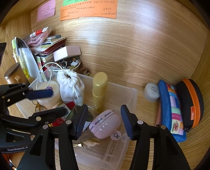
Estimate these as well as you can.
The wooden desk at pixel (131, 62) is at a depth of 24.2 cm.
Comparing the point at (73, 41) with the point at (143, 28), the nearer to the camera is the point at (143, 28).
The distance from the camera to the point at (149, 50) minus the distance to the point at (132, 101) comes out to 3.4 cm.
The point at (86, 38) is at a depth of 23.0 cm.
The 3D distance between the wooden desk at pixel (131, 62) and the point at (149, 50) comes to 7.2 cm.
